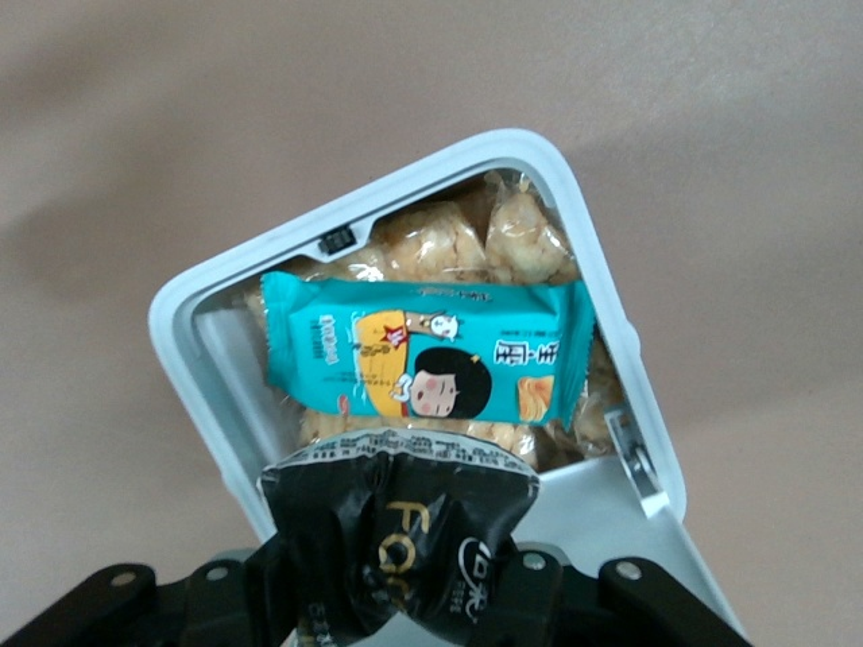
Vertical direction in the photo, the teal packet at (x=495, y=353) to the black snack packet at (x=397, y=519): down.
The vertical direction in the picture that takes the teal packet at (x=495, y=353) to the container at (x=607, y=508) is down.
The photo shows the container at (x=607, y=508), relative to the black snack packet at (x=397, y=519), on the right.
